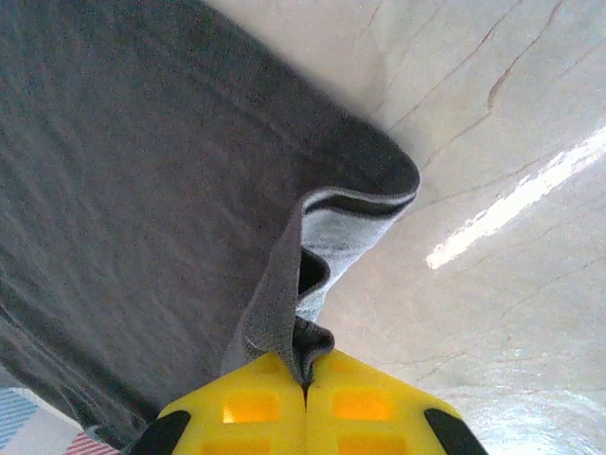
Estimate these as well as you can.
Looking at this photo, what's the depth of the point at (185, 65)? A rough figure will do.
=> Close to 13 cm.
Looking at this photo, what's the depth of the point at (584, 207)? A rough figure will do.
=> Close to 11 cm.
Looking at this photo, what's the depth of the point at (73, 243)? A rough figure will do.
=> Close to 24 cm.
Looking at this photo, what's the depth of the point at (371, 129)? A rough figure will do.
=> Close to 12 cm.
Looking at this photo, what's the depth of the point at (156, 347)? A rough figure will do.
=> Close to 29 cm.
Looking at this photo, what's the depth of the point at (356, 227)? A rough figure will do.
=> Close to 14 cm.
